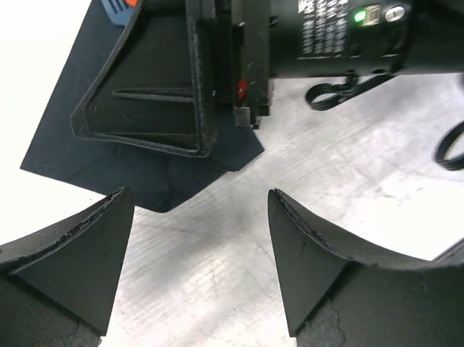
Would nudging the camera rightward bring the blue fork located at <119, 11> closer to the middle of the view?
No.

Between the blue fork located at <119, 11> and the image centre, which has the smaller pixel x-coordinate, the object or the centre?
The object.

